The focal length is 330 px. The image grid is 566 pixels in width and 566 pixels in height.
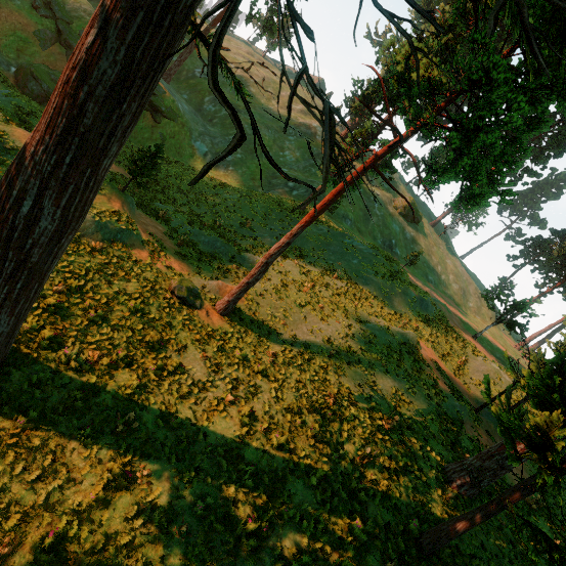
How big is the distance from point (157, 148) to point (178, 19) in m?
13.2

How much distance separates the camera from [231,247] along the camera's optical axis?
77.2 ft

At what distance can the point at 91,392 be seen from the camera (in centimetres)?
1003

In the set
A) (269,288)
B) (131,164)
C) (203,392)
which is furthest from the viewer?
(269,288)

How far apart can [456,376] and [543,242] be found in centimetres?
5757

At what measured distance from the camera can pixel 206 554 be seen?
309 inches

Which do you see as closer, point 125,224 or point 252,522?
point 252,522

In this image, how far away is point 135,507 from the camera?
26.3 feet

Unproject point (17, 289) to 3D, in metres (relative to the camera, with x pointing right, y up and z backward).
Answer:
(-6.16, -0.14, -7.53)

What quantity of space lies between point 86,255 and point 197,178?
1344 centimetres

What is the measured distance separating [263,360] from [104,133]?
37.6 ft

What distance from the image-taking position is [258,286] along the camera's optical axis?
20319 mm

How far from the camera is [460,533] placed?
9.66 meters

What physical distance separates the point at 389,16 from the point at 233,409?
1210 centimetres

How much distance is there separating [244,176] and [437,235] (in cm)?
4549

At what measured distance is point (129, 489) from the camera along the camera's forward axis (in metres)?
8.36

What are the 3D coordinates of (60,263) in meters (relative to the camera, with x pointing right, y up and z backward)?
(-8.90, 0.79, -12.98)

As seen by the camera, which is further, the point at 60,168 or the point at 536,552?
the point at 536,552

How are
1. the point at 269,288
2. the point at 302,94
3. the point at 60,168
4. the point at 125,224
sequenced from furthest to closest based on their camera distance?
the point at 302,94, the point at 269,288, the point at 125,224, the point at 60,168

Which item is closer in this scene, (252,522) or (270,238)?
(252,522)

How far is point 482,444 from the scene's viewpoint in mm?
18105

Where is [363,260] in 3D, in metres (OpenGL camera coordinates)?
(7.66, 2.15, -31.10)

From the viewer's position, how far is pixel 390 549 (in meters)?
9.57
